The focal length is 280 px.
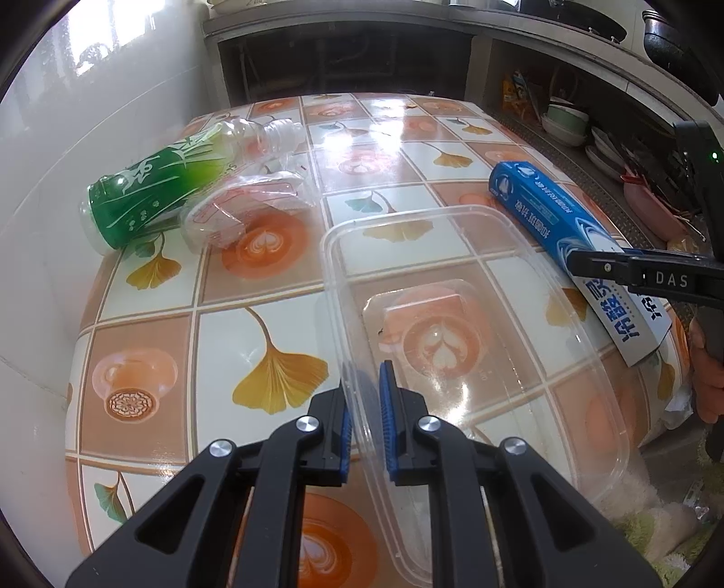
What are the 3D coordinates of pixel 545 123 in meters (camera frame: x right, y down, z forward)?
(0.620, -0.610, 0.632)

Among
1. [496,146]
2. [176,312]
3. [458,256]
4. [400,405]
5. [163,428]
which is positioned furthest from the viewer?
[496,146]

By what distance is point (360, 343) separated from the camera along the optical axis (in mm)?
152

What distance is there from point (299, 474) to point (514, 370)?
130mm

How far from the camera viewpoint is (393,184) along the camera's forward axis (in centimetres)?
23.7

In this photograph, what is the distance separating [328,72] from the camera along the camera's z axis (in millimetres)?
1007

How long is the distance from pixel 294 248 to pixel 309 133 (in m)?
0.223

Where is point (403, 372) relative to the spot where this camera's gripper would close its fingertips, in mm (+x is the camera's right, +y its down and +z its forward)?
(22, 1, 12)

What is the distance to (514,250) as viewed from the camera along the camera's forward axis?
0.194m

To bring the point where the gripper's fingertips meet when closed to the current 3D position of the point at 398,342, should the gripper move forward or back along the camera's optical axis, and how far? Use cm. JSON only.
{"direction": "forward", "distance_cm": 2.2}

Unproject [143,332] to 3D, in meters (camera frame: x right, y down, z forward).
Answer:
(-0.148, 0.019, 0.146)

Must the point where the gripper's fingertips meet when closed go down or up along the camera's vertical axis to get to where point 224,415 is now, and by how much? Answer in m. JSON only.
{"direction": "down", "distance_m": 0.024}

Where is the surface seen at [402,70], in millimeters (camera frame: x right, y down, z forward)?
(204, -1186, 1031)

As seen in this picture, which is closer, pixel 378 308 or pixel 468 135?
pixel 378 308

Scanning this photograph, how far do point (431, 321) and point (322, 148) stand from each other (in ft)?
0.797

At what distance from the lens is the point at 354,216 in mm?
211

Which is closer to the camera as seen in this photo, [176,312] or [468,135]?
[176,312]

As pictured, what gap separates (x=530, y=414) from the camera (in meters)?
0.124

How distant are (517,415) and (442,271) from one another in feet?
0.342

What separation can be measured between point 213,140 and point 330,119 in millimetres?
220

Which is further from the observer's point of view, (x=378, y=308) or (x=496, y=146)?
(x=496, y=146)

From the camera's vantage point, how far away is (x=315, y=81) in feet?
3.454

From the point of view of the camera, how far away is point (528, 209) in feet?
0.630

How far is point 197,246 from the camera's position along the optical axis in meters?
0.185

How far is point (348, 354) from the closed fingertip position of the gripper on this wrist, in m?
0.020

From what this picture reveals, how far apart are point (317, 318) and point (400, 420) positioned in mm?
93

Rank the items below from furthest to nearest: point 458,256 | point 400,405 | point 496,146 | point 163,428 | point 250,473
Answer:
1. point 496,146
2. point 458,256
3. point 163,428
4. point 400,405
5. point 250,473
